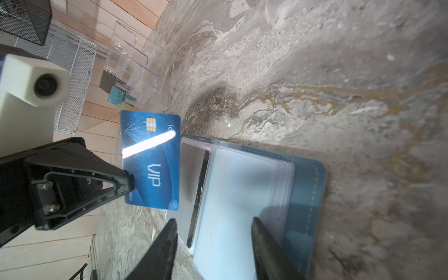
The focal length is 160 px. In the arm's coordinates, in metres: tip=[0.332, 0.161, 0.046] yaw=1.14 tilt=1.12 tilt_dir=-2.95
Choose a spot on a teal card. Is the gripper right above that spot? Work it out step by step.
Teal card: pixel (116, 97)
Spot straight below the gripper: (236, 222)
Error right in the picture ≈ -0.292 m
Error up in the picture ≈ 0.219 m
Picture right, in the arm's axes = (cos(yaw), sin(yaw)) = (cos(1.14), sin(1.14)) = (0.418, 0.909)
Picture up, in the arm's axes = (-sin(yaw), cos(yaw)) = (-0.909, 0.418)
Move = error right · picture right + error up · picture up = -0.292 · (0.418, 0.909) + 0.219 · (-0.909, 0.418) = (-0.321, -0.174) m
Target = tip + move = (0.332, 0.161) + (-0.321, -0.174) = (0.011, -0.013) m
Length of the move = √((-0.321)² + (-0.174)²) = 0.365 m
Lined up (within 0.02 m)? 0.365 ≥ 0.02, so no
